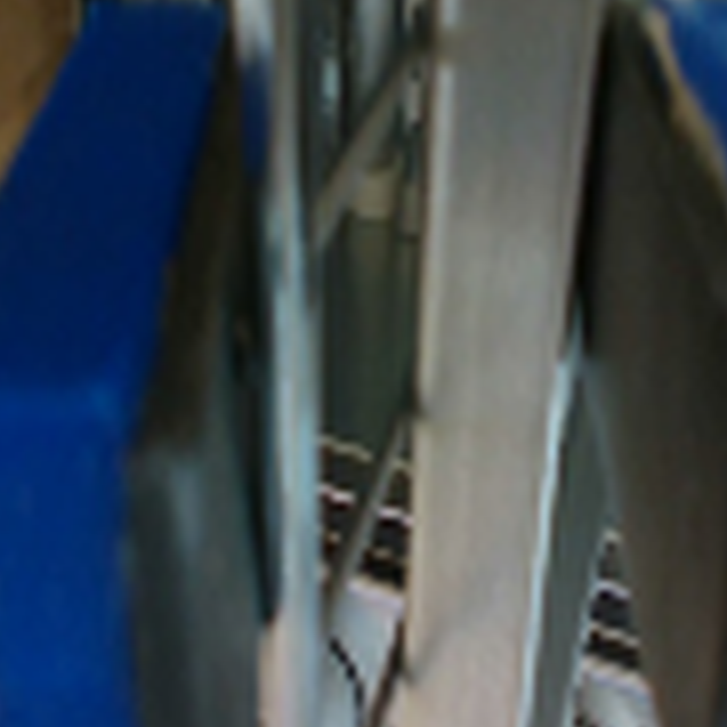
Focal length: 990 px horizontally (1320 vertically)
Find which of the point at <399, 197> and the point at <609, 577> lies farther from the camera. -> The point at <399, 197>.
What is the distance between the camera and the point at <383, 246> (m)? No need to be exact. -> 0.32 metres.
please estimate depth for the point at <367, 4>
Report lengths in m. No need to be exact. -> 0.29 metres.
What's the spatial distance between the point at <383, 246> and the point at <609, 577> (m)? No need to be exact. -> 0.12 metres.
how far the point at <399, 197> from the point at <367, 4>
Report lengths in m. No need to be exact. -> 0.05 metres.
